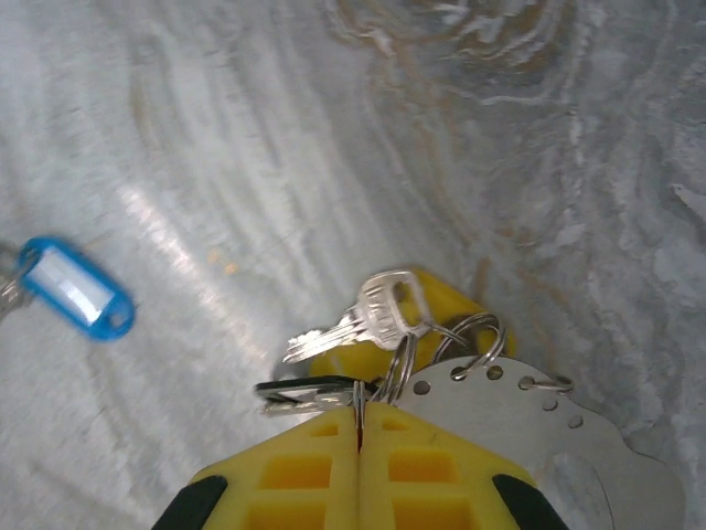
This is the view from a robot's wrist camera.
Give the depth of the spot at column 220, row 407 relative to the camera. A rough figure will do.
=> 6 in
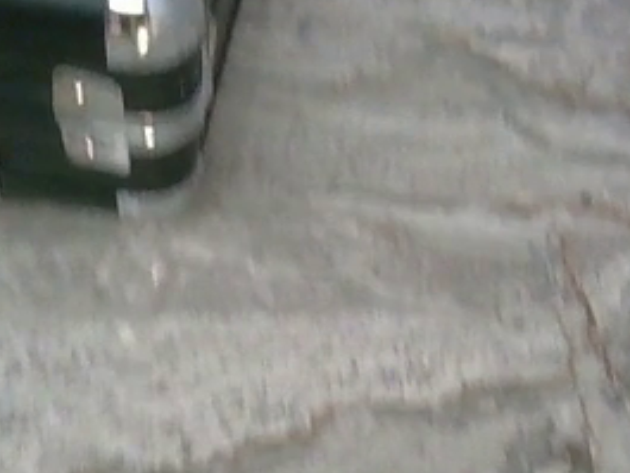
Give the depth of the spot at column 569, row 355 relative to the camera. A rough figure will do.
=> 8 in
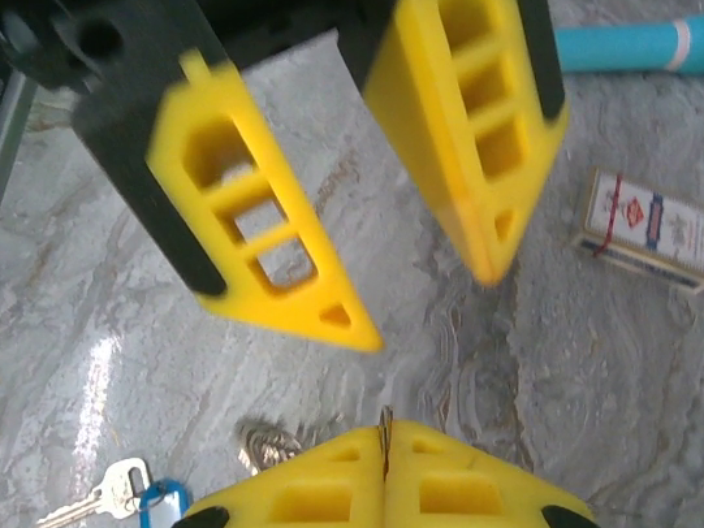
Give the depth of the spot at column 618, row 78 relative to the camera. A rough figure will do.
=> 16 in
